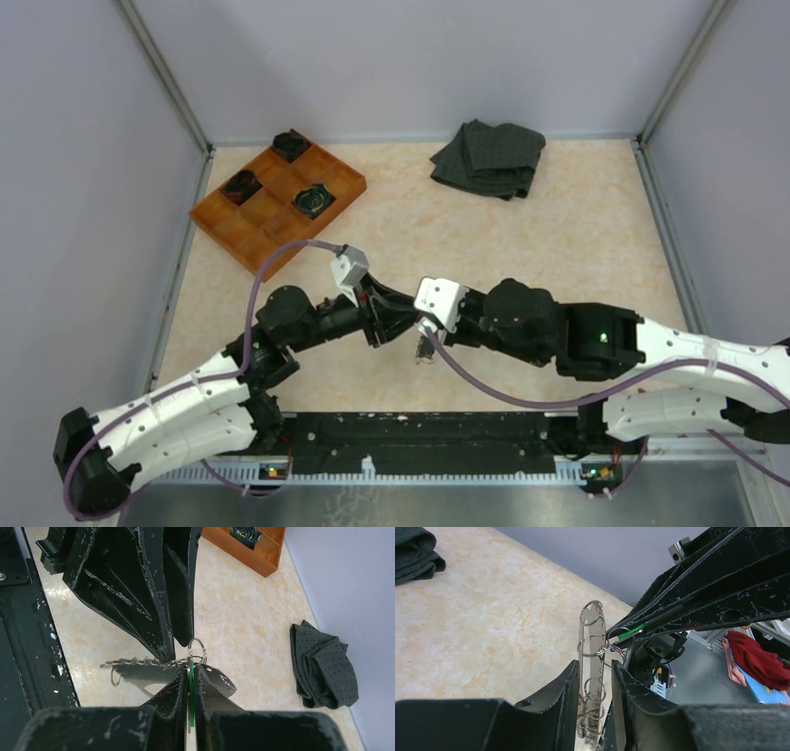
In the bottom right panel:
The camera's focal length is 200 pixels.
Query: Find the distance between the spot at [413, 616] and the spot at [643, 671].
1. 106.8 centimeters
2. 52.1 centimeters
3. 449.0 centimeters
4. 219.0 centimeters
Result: 2.
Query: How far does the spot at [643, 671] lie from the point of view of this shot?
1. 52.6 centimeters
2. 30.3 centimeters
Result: 1.
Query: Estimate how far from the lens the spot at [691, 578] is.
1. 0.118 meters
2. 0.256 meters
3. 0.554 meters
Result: 1.
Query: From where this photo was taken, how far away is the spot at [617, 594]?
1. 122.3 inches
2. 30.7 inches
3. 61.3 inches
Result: 2.
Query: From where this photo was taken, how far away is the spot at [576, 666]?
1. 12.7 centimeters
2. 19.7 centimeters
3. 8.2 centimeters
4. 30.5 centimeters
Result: 1.
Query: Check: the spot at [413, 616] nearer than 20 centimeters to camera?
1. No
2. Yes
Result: 1.
